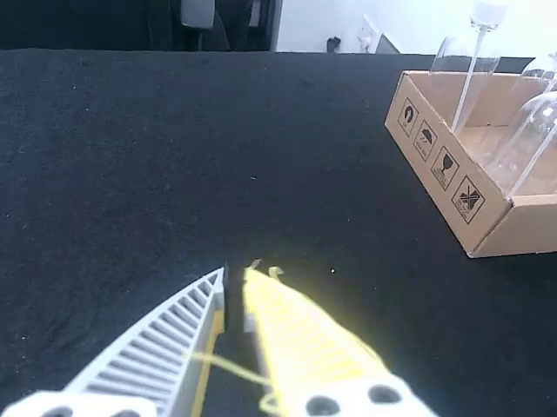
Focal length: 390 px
Question: Can you tell me whether the box at (444, 165) or the surface at (546, 22) is closer to the camera?
Answer: The box at (444, 165)

Question: From this vantage point, how far off is the surface at (506, 386) (cm)?
Answer: Approx. 20.1 centimeters

Question: Find the depth of the surface at (285, 254). Measure in cm.
Answer: Approx. 24.4 centimeters

